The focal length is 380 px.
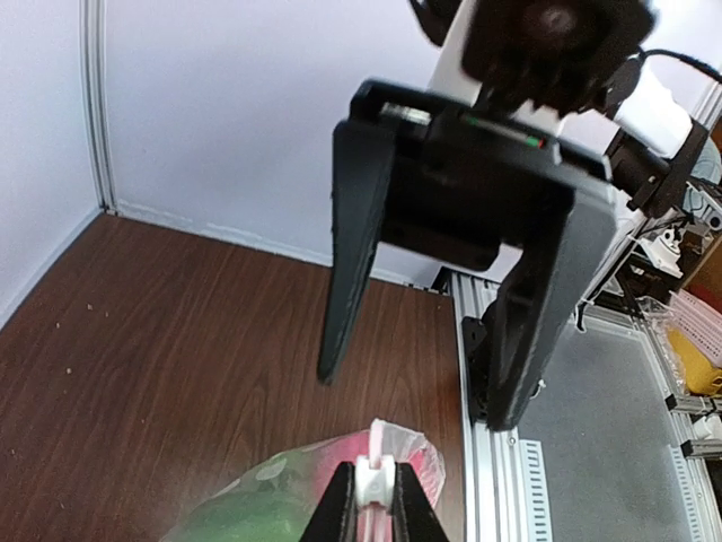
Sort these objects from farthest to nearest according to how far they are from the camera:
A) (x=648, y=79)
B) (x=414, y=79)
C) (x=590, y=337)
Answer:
1. (x=590, y=337)
2. (x=414, y=79)
3. (x=648, y=79)

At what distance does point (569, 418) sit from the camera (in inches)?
21.13

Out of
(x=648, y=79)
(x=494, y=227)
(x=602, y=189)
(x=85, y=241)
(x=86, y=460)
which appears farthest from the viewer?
(x=85, y=241)

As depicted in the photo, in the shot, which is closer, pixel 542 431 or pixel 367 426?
pixel 367 426

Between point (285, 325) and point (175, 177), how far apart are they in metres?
0.362

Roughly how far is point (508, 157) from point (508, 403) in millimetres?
77

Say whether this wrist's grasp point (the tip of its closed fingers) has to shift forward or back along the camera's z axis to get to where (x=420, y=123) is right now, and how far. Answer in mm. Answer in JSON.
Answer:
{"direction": "forward", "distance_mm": 32}

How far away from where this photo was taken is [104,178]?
0.607 meters

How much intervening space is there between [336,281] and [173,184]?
2.192 ft

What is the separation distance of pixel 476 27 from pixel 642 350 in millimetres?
910

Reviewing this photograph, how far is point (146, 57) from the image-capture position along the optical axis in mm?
473

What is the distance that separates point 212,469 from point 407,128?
0.408 meters

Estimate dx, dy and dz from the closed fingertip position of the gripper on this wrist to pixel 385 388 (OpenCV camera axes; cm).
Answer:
(1.9, 9.4, 41.8)

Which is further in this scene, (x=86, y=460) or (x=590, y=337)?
(x=590, y=337)

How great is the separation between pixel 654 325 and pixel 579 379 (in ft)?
1.524

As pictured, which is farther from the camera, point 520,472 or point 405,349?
point 405,349

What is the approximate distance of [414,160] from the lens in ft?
0.435

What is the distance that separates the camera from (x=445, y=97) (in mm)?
127

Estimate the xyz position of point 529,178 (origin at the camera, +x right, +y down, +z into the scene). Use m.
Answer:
(0.051, -0.033, 0.113)

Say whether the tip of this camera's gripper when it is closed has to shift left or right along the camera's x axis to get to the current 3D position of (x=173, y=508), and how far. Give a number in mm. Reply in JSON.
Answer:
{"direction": "left", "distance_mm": 214}

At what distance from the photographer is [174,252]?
0.588m

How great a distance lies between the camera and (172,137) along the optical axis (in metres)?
0.573

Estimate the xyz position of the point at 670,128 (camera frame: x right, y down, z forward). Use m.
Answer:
(0.298, -0.153, 0.274)

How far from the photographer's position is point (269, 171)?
2.016ft

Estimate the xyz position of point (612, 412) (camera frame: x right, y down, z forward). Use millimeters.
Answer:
(435, 235, 562)

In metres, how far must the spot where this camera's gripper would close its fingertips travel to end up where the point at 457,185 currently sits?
0.095

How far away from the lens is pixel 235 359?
482mm
